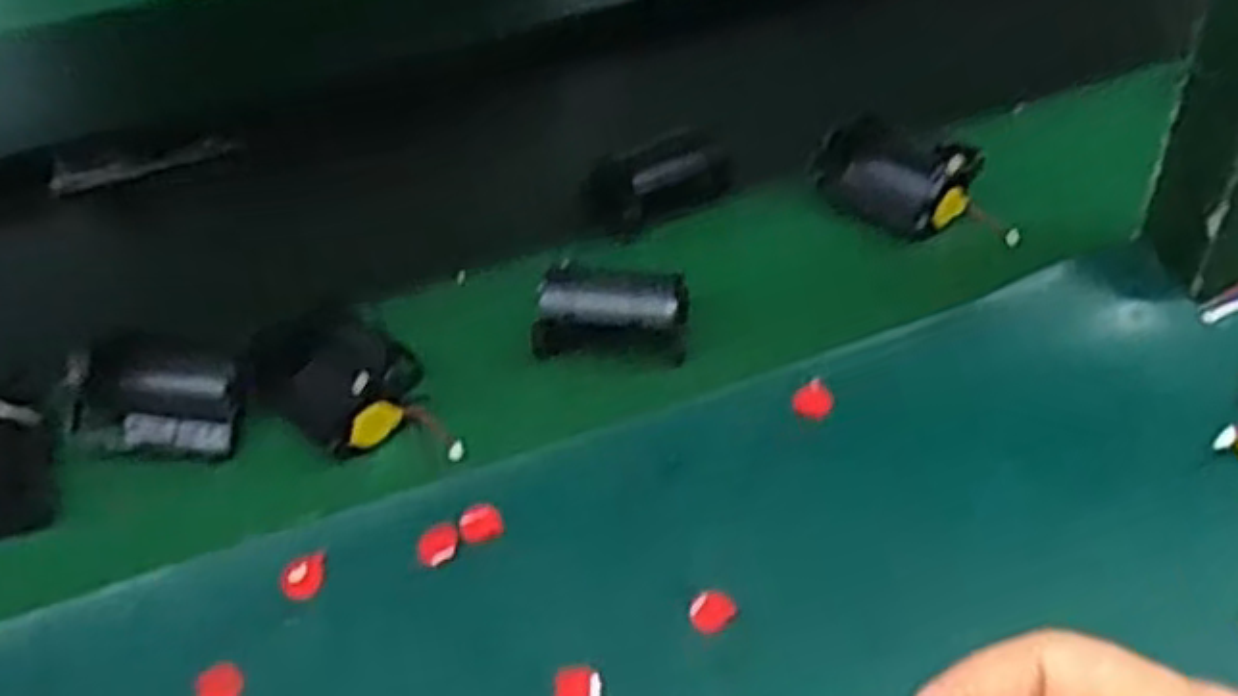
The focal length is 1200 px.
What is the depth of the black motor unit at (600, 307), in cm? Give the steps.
Endpoints: (536, 306), (688, 314)
Real size ≈ 7.0 cm
Size in the image = √((688 − 536)² + (314 − 306)²) = 152 px
Depth = focal length × real size / size in the image = 1200 × 7.0 / 152 = 55.3 cm
